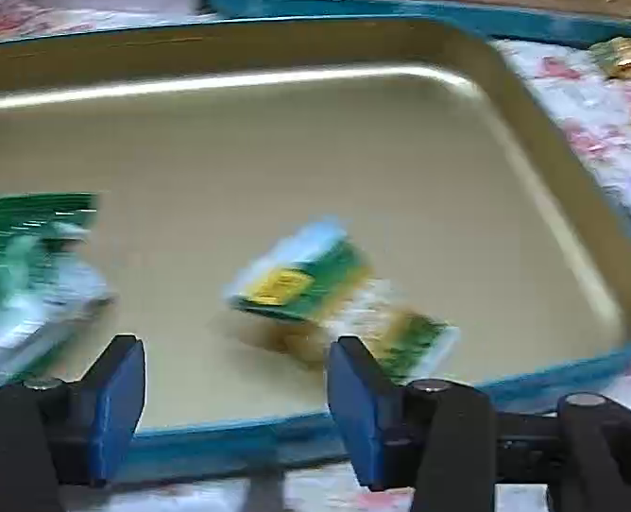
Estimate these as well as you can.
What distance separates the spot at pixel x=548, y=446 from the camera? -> 96 millimetres.
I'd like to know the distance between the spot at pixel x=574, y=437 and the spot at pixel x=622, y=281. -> 205 millimetres.
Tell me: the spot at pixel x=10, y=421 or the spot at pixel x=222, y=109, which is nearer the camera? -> The spot at pixel x=10, y=421.
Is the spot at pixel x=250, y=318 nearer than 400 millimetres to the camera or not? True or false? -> True.
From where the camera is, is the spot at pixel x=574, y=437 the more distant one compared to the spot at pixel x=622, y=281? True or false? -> False.
